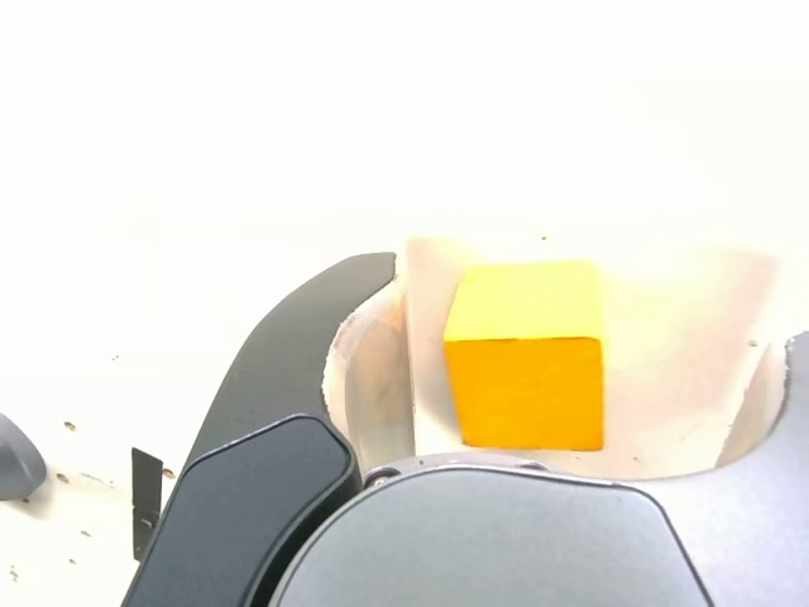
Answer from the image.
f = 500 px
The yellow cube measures 39 mm across.
